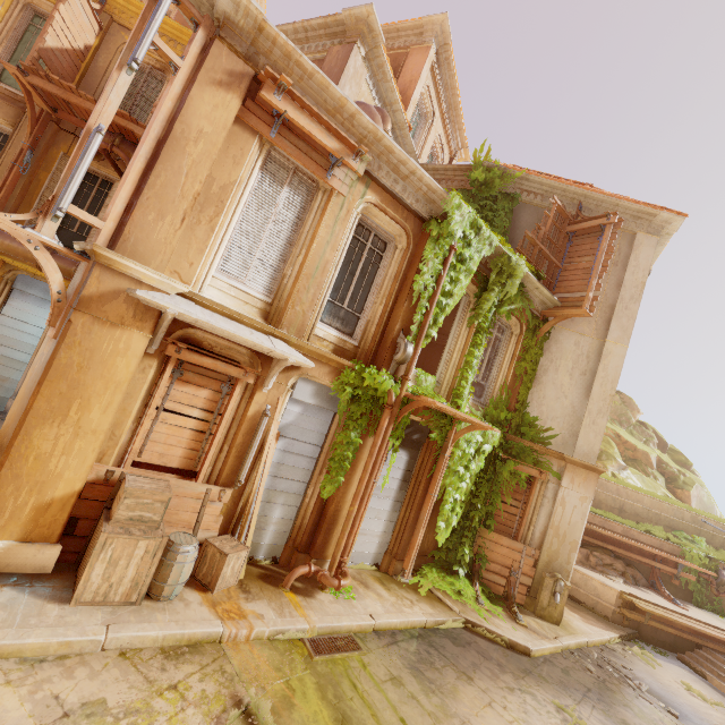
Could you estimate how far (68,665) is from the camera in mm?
4121

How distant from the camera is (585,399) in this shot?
1138 centimetres

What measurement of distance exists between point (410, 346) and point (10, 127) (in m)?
13.6

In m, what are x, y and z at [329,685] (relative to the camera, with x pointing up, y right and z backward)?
(-4.66, -0.48, -5.22)

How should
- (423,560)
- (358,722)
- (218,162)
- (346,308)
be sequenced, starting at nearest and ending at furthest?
(358,722), (218,162), (346,308), (423,560)

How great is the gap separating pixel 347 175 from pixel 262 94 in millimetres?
2054

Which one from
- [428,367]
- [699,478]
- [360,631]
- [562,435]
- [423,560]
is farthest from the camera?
[699,478]

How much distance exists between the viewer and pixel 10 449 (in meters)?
4.83

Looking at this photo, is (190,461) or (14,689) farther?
(190,461)

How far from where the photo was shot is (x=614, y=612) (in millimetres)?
11945

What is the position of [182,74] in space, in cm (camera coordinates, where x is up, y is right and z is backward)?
(447, -278, -562)

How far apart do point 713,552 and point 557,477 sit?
38.0 feet

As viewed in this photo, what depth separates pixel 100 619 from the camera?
15.4 ft

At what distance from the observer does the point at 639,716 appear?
7383 millimetres

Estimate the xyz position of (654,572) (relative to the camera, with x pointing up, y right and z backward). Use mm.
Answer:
(-8356, 11599, -14414)

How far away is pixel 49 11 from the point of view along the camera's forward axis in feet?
36.4

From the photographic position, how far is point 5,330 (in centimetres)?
1058

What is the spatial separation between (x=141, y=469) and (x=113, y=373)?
181cm

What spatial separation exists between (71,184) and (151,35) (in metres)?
2.39

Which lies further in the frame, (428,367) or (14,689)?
(428,367)

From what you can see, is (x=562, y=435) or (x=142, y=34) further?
(x=562, y=435)

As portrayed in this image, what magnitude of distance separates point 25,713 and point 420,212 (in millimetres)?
9718

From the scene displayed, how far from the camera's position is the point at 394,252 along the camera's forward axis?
8.71 metres
